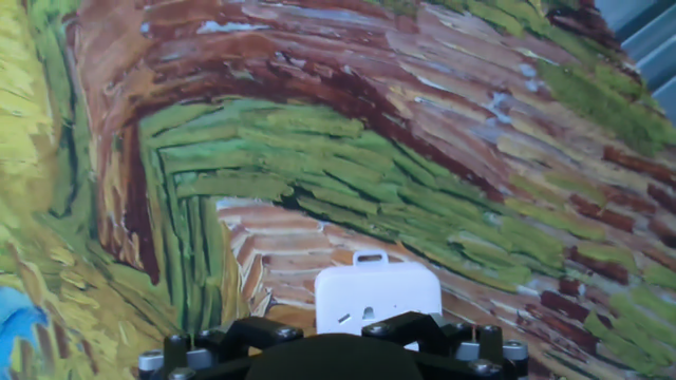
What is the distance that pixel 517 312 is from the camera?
306 mm

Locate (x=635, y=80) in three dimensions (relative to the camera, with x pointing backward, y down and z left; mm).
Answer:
(-311, -68, -191)

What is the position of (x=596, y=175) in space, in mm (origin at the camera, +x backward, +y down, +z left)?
(-310, -6, -165)

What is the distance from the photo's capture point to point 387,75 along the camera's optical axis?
29.9cm

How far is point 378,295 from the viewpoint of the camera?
0.887 feet

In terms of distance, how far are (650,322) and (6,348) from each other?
40.0 centimetres

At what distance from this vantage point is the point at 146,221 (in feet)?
0.94

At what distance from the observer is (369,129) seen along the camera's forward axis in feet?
0.98

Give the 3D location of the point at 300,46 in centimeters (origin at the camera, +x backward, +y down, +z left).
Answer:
(-29.5, -8.6, 2.5)

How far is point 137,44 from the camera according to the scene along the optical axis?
287 millimetres

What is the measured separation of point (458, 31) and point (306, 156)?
0.410ft

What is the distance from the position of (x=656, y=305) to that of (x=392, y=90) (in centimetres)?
22.4

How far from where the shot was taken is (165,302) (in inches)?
11.32

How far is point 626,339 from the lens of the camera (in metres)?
0.31

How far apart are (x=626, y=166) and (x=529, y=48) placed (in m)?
0.10

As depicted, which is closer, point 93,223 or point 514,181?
point 93,223

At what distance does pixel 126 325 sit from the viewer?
11.24 inches

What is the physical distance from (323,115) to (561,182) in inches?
6.25

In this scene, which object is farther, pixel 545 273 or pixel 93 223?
pixel 545 273

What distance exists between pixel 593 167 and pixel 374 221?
0.15m
